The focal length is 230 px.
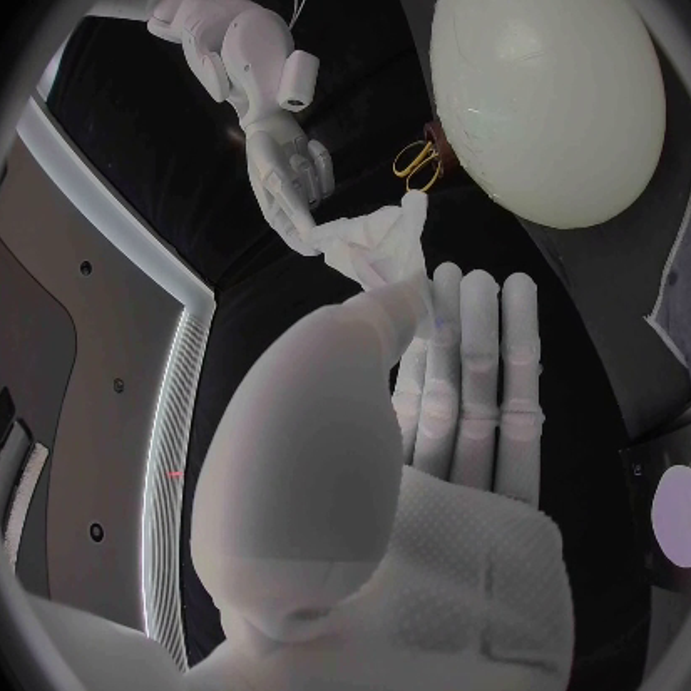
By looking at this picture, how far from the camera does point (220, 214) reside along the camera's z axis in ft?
3.87

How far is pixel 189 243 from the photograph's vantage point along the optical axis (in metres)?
1.33

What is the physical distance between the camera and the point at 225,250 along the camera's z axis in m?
1.39

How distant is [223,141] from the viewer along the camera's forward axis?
2.766 feet

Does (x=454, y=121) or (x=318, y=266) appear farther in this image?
(x=318, y=266)

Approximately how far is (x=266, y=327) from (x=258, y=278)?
387 millimetres

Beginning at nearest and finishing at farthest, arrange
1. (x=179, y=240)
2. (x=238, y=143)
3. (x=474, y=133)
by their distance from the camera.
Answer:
(x=474, y=133) < (x=238, y=143) < (x=179, y=240)

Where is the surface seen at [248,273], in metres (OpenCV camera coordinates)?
(-0.657, -0.389, 1.439)

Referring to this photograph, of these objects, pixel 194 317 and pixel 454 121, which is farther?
pixel 194 317

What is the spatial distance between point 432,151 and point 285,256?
1043 millimetres

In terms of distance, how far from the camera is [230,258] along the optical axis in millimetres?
1452

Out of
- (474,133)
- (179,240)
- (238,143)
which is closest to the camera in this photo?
(474,133)

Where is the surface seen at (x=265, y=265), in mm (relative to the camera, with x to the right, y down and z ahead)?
(-505, -402, 1351)

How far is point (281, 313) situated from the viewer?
1.06 metres

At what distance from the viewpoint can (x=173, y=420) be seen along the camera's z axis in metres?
1.17

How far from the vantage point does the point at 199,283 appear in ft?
5.13

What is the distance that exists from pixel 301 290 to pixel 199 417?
897mm

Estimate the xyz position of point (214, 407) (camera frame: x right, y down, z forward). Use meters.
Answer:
(-0.731, 0.267, 1.137)

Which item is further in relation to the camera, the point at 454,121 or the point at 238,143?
the point at 238,143

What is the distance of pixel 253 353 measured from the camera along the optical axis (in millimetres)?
1081

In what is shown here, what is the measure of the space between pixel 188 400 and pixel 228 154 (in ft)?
3.91

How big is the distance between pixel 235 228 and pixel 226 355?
623 mm

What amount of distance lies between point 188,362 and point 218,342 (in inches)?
10.59
